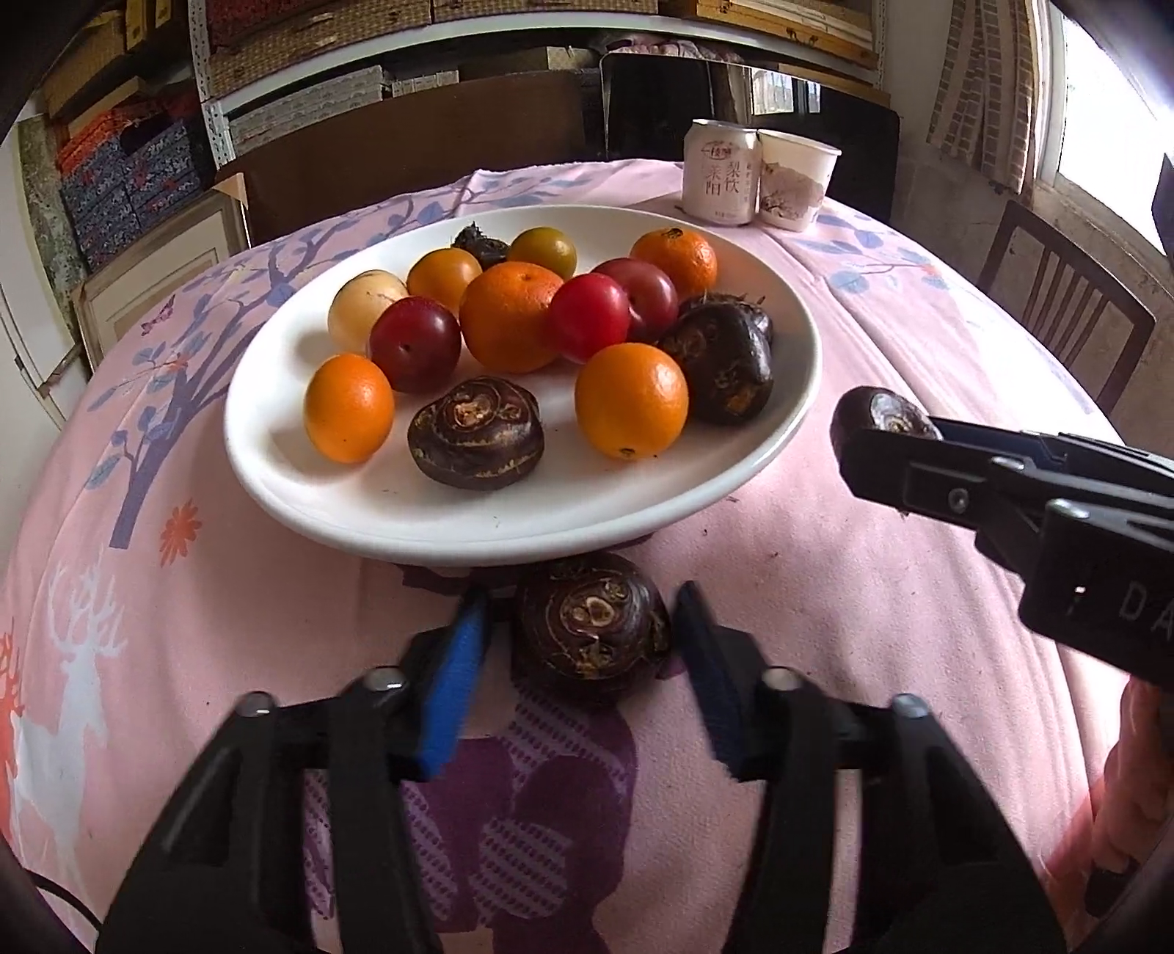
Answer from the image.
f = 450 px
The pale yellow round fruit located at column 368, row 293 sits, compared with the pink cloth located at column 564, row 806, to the left in the photo.
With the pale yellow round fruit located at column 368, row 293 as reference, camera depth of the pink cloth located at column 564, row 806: closer.
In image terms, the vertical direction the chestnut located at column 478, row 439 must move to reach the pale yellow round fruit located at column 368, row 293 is up.
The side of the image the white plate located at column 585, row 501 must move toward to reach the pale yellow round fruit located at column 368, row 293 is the left.
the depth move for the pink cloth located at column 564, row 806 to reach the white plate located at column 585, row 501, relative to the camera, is farther
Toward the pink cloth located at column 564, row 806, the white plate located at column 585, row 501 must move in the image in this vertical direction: down.
